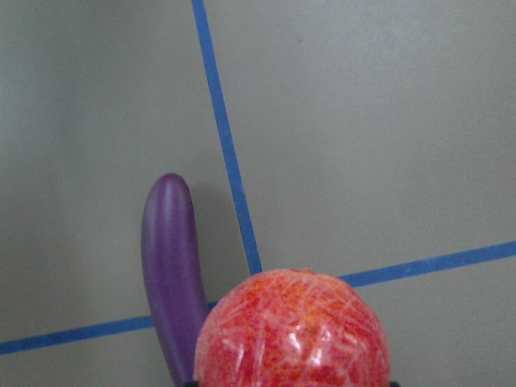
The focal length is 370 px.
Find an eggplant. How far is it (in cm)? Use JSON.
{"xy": [178, 304], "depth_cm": 24.1}
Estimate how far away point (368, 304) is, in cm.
25.9
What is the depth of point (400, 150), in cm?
26.3
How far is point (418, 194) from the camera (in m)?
0.259
